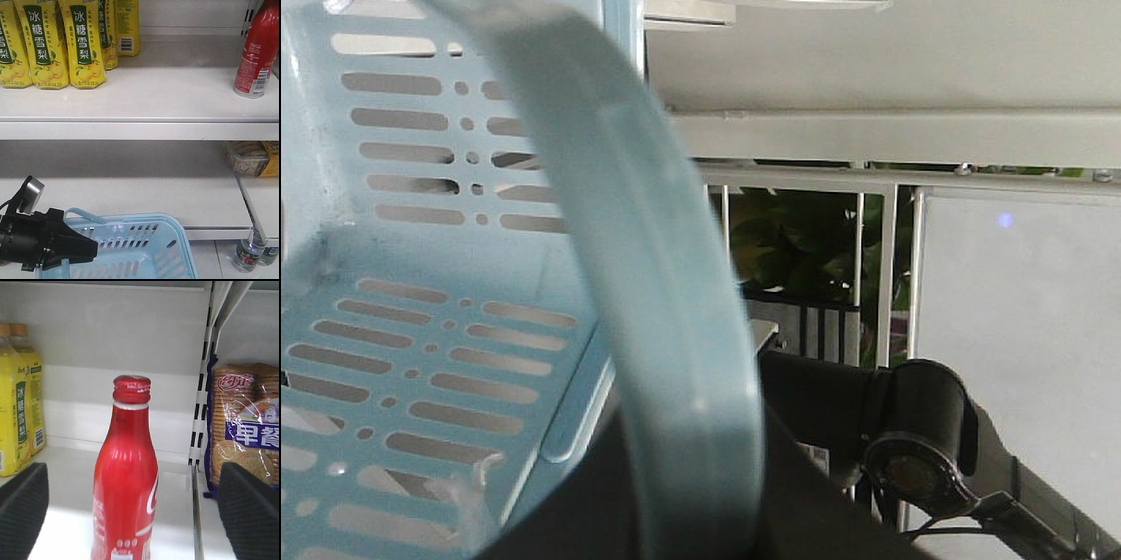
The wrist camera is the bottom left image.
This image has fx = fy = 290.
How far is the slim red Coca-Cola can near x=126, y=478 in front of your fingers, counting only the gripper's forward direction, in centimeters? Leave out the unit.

8.3

